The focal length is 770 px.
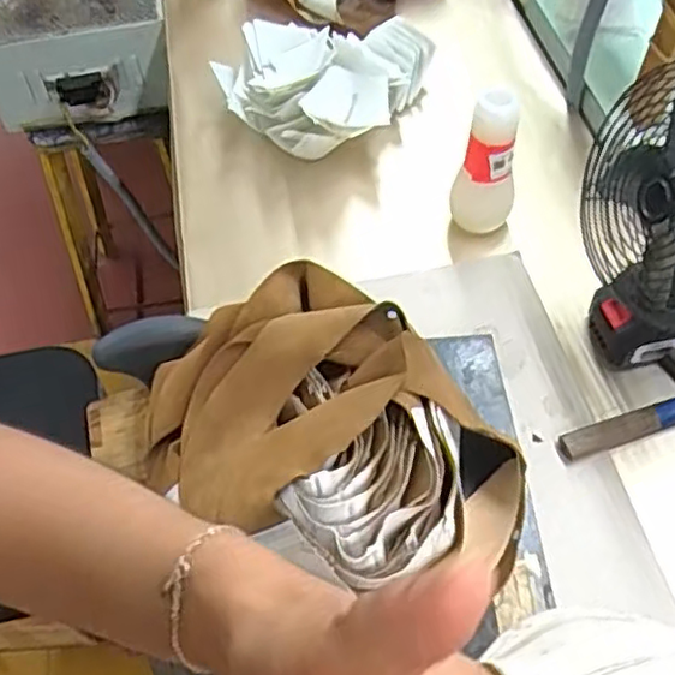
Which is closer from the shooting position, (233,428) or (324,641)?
(324,641)

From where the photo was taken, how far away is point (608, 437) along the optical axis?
2.369ft

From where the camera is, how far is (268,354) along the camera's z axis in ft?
2.17

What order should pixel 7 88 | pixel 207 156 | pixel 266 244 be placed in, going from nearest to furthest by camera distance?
pixel 266 244 → pixel 207 156 → pixel 7 88

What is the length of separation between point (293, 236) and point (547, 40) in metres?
0.50

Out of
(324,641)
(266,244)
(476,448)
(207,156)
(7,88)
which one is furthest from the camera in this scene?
(7,88)

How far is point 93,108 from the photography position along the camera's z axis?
120.4cm

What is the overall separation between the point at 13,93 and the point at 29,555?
1104mm

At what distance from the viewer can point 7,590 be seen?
30.8 centimetres

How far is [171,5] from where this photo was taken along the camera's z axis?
45.65 inches

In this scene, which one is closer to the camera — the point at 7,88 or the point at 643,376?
the point at 643,376

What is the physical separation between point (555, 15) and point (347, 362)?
661 mm

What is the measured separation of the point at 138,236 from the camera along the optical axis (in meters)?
1.73

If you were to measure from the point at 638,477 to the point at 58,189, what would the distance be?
1.07 metres

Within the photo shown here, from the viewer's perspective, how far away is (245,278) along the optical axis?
34.80 inches

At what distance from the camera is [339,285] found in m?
0.72

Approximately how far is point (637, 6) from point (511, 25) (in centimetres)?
16.9

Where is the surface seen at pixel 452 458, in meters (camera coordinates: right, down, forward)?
(0.092, 0.096, 0.625)

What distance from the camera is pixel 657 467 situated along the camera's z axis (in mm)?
729

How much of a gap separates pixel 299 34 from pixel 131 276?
99.1cm

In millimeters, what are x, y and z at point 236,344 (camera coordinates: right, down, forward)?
(-87, 5, 657)

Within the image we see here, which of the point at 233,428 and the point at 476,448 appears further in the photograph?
the point at 476,448

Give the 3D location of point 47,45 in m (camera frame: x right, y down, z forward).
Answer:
(-0.443, -0.447, 1.142)
